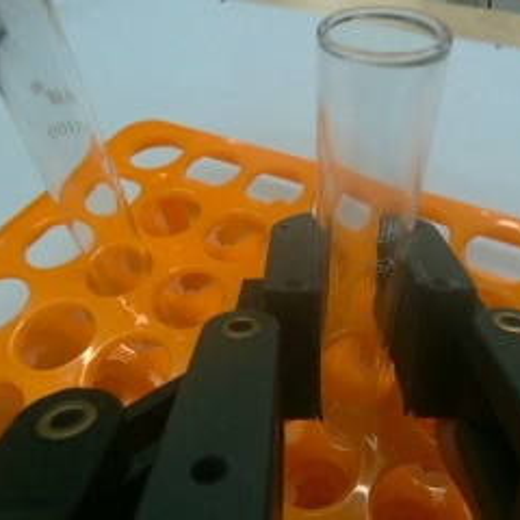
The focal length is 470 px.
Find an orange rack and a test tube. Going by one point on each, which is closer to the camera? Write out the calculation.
Orange rack: pixel (74, 339), depth ≈ 11.4 cm
Test tube: pixel (11, 27), depth ≈ 8.2 cm
Depths: 8.2 < 11.4
Closer: test tube
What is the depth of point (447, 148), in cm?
23.0
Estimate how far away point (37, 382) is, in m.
0.103
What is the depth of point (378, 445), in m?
0.082
